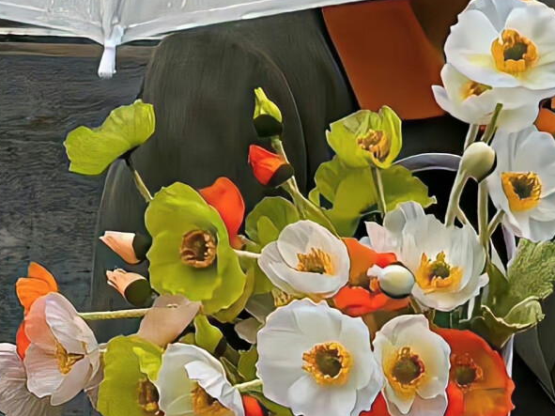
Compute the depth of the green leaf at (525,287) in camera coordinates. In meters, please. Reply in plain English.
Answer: I'd estimate 1.25 meters.
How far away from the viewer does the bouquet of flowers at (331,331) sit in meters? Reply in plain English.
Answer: Close to 1.16 meters.
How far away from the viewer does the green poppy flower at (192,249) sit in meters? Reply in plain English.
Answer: I'd estimate 1.20 meters.
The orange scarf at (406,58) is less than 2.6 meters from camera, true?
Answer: yep
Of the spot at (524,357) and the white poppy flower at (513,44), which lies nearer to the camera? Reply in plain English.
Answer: The white poppy flower at (513,44) is closest.
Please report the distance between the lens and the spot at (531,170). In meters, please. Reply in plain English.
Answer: Looks like 1.24 meters.
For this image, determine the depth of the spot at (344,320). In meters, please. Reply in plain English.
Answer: It's roughly 1.15 meters from the lens.
